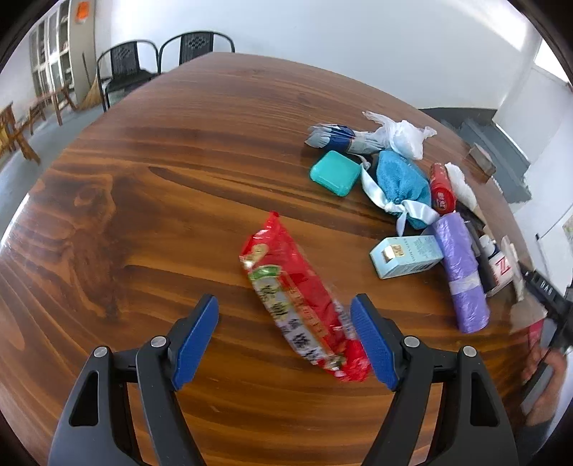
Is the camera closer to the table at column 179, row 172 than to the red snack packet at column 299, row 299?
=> nope
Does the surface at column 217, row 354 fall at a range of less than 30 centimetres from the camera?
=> yep
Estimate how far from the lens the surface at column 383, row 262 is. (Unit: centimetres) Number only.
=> 15.4
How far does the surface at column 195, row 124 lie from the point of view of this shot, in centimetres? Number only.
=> 22.4
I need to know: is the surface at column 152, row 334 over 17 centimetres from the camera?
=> nope
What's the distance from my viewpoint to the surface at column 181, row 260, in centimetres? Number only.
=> 13.7
